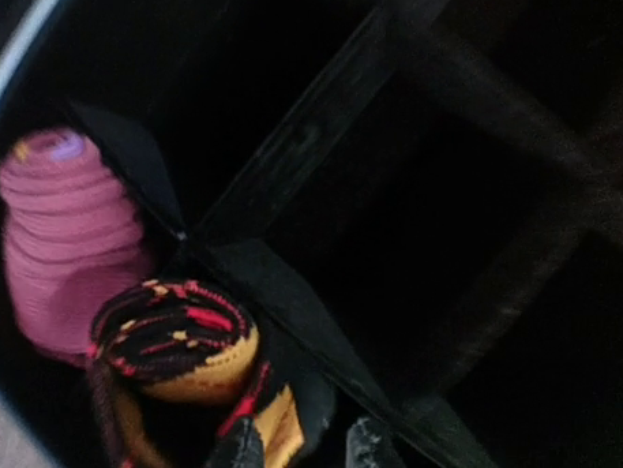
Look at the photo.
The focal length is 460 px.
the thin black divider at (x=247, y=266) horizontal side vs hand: left
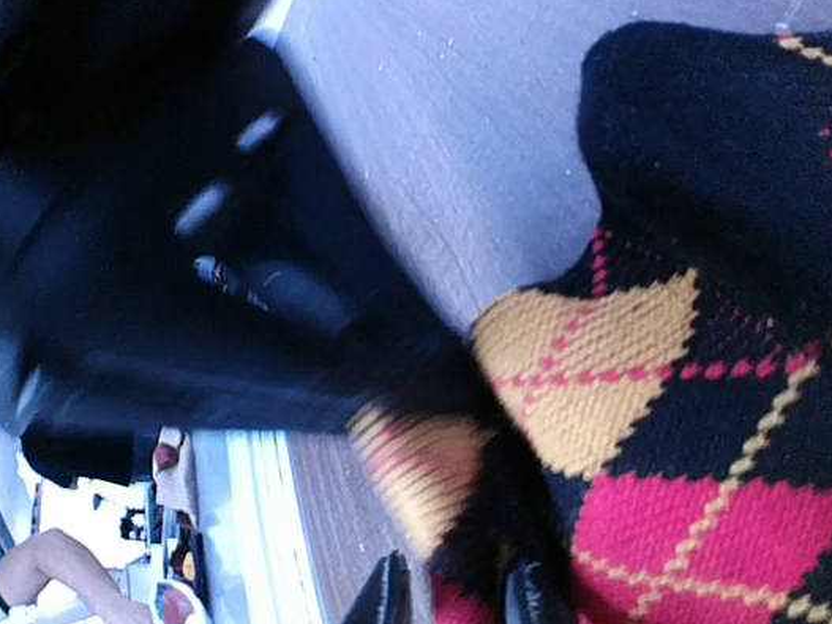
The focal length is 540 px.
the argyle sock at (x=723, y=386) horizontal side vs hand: right
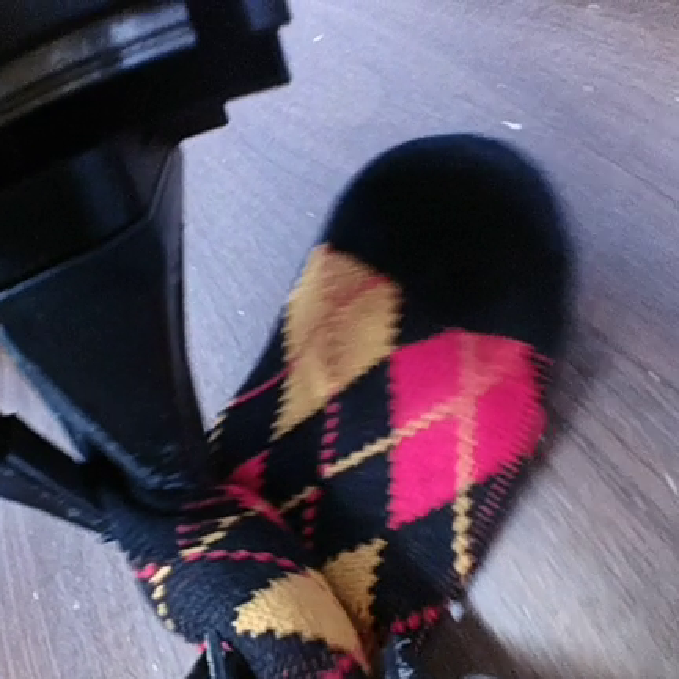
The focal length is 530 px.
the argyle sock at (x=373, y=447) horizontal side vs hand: right
